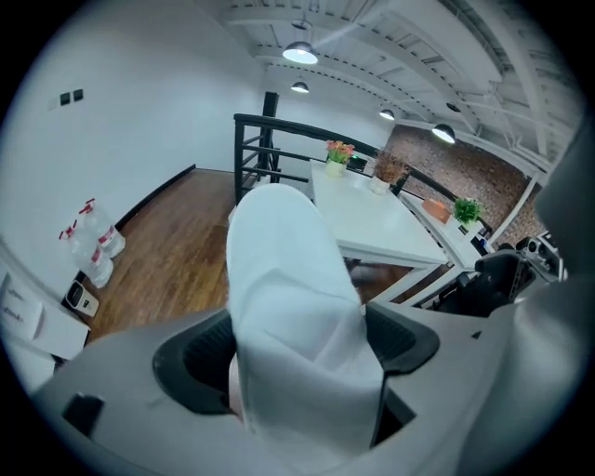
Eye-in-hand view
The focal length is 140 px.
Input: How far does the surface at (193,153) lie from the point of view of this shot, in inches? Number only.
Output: 74.3
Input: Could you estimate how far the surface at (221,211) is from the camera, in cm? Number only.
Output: 147.2
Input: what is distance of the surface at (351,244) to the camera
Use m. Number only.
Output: 0.384
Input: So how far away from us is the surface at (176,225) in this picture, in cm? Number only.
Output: 115.9
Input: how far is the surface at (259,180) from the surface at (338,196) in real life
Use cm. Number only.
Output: 167.2
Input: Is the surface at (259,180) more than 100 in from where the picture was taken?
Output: nope
